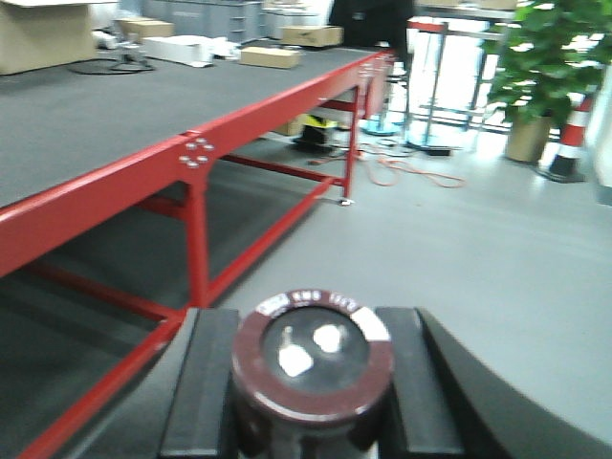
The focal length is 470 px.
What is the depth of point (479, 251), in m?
2.164
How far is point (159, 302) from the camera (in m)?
1.797
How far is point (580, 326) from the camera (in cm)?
173.1
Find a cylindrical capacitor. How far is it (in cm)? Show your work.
Location: (313, 353)
Opposite edges: (233, 373), (391, 373)
Size in the image = 391 - 233 = 158 px
Actual size ≈ 3.0 cm
Distance from the camera = focal length * actual size / size in the image = 470 * 3.0 / 158 = 8.9 cm
